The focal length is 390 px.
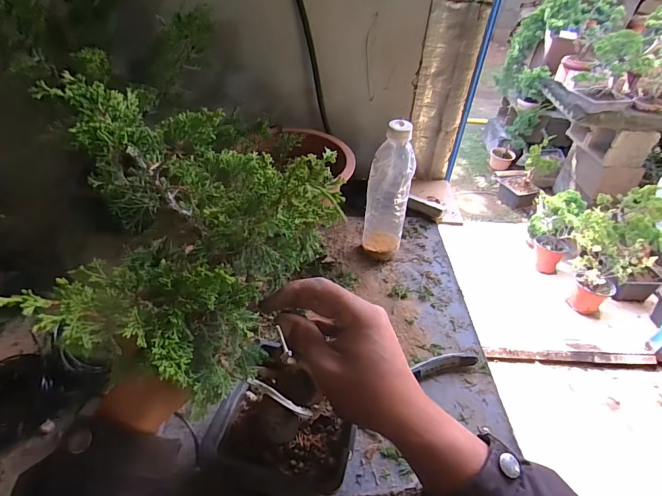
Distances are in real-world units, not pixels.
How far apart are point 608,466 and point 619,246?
744 millimetres

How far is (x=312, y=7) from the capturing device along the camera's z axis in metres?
0.628

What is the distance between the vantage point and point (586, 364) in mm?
1193

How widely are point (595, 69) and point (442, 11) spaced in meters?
1.478

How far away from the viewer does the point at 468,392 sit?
444 millimetres

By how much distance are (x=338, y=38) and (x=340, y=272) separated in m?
0.405

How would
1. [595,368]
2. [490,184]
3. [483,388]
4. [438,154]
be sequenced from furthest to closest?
[490,184]
[595,368]
[438,154]
[483,388]

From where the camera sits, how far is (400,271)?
0.588m

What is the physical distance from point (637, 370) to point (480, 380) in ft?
3.420

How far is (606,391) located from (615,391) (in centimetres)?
3.0

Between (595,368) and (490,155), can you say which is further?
(490,155)

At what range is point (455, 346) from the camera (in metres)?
0.492

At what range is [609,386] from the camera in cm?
112.4

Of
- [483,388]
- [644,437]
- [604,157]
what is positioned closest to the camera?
[483,388]

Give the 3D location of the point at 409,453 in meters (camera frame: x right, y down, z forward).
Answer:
(0.055, 0.143, 0.269)

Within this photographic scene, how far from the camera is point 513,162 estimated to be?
2.352 metres

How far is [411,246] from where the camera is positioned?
2.082ft

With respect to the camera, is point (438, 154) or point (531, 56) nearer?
point (438, 154)

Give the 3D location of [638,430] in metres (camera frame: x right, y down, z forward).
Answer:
(0.850, 0.505, 1.066)

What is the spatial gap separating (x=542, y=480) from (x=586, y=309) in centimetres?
132.7

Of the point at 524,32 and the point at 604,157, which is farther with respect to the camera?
the point at 524,32

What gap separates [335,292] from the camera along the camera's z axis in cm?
28.3

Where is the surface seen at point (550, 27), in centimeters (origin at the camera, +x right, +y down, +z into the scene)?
(127.9, -127.9, 224.3)
